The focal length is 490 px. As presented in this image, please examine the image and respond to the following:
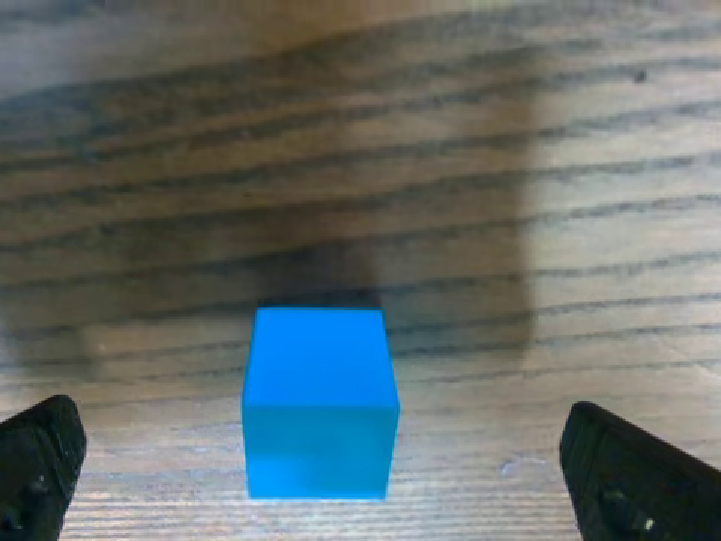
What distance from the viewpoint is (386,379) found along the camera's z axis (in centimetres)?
8.4

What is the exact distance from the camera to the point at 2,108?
7.4cm

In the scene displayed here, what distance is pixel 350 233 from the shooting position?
91 millimetres

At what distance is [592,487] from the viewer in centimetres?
9.1

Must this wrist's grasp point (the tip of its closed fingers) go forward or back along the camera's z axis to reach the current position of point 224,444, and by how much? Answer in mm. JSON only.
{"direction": "forward", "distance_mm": 19}

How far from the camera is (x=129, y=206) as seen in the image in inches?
3.33

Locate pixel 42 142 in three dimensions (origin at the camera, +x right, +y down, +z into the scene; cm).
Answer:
(-5.3, -2.1, 7.7)

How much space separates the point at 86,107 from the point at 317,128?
37 mm

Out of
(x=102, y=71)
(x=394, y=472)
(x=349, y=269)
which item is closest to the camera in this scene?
(x=102, y=71)

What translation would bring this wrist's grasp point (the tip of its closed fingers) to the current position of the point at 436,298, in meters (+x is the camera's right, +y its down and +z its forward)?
(0.023, -0.026, 0.002)

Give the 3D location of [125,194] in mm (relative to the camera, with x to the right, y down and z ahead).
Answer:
(-41, -13, 83)

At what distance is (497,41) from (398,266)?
0.041m

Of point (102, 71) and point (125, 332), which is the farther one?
point (125, 332)

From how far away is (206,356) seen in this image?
10.3 centimetres

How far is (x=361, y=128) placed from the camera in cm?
8.2

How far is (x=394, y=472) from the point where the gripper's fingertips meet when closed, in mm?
40

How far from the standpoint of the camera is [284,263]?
9.3 cm

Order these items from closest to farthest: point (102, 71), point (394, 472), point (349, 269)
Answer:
point (102, 71) < point (349, 269) < point (394, 472)

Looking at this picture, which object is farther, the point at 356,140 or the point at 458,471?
the point at 458,471

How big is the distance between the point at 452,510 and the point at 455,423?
0.035 meters

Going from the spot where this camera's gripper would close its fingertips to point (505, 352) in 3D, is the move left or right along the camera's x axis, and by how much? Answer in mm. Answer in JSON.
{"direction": "right", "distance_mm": 39}

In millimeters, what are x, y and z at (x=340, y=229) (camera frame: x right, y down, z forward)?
(-4, -8, 91)

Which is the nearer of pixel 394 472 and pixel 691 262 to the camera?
pixel 691 262

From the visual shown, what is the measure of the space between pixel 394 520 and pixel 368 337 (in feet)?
0.246

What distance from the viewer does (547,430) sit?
124 millimetres

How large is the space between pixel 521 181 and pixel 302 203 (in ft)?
0.127
